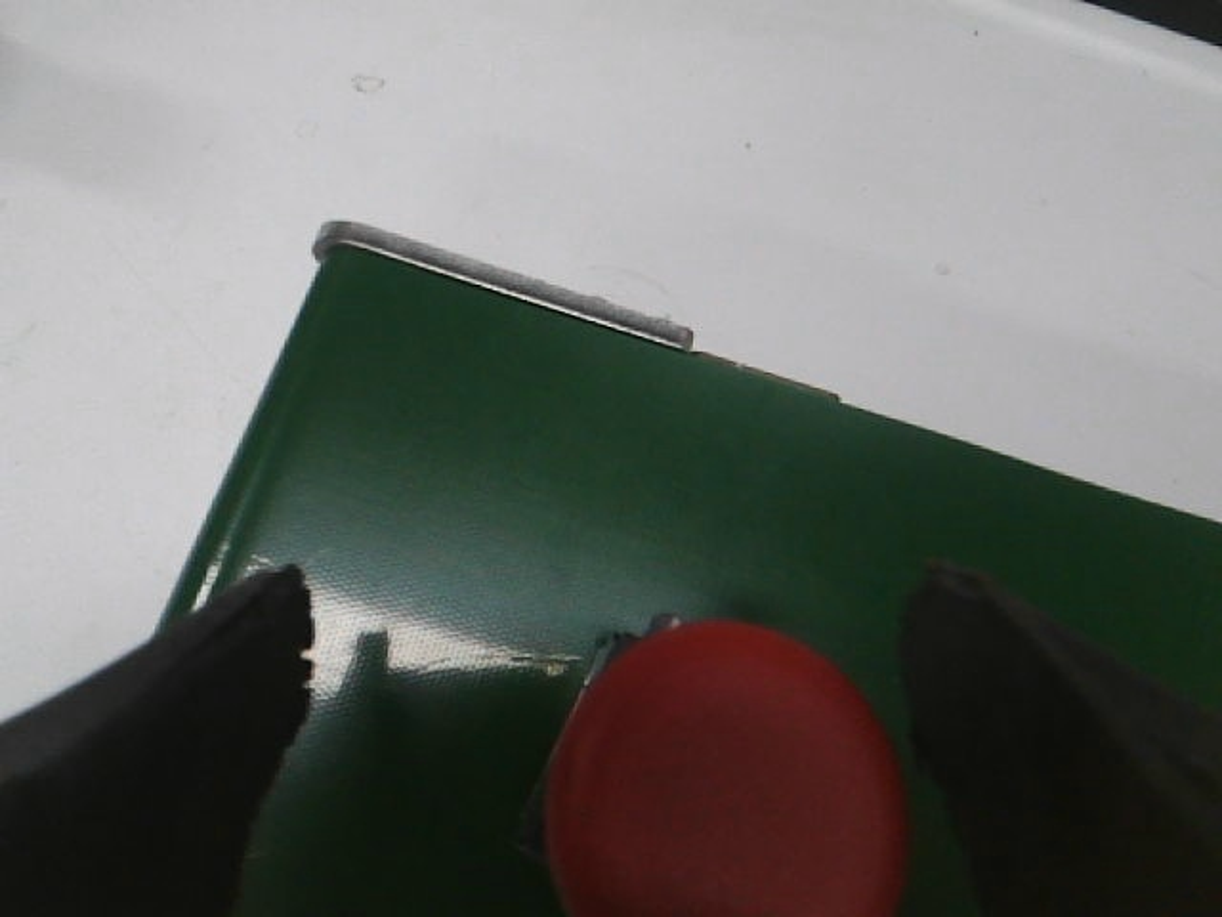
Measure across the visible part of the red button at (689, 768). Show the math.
Physical size ≈ 4.2 cm
Opposite edges: (550, 768), (898, 768)
Size in the image = 898 - 550 = 348 px
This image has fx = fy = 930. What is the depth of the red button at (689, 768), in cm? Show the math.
Depth = focal length · physical size / size in the image = 930 · 4.2 / 348 = 11.2 cm
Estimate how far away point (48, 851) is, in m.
0.066
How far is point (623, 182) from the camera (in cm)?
28.2
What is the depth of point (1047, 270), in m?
0.289
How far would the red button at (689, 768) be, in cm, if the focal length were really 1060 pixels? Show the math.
Depth = focal length · physical size / size in the image = 1060 · 4.2 / 348 = 12.8 cm
